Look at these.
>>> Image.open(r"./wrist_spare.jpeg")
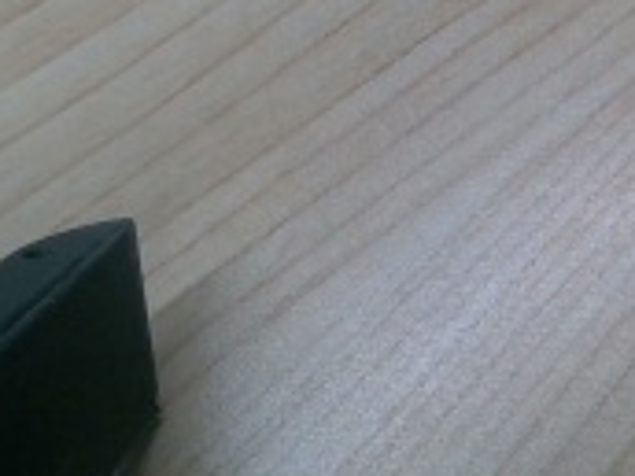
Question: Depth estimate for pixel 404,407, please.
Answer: approximately 10 cm

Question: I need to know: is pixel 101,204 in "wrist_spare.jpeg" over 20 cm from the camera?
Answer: no

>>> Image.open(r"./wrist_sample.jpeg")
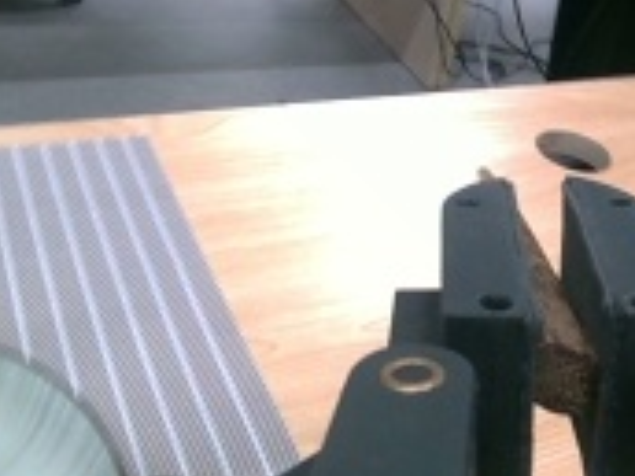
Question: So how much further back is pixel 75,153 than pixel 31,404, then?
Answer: approximately 16 cm

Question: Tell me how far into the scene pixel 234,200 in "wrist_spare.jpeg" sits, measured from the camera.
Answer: approximately 11 cm

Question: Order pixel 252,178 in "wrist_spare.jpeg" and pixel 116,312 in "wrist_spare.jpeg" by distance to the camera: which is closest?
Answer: pixel 116,312 in "wrist_spare.jpeg"

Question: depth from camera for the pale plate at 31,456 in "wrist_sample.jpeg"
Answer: approximately 26 cm

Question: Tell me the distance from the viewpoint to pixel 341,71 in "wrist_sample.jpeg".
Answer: approximately 186 cm

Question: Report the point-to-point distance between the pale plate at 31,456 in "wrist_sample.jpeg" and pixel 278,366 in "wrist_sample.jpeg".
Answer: approximately 10 cm

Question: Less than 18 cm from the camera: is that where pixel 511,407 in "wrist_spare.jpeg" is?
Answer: yes

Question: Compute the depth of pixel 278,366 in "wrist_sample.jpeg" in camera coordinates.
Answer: approximately 32 cm

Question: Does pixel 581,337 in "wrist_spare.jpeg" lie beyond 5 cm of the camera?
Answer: yes

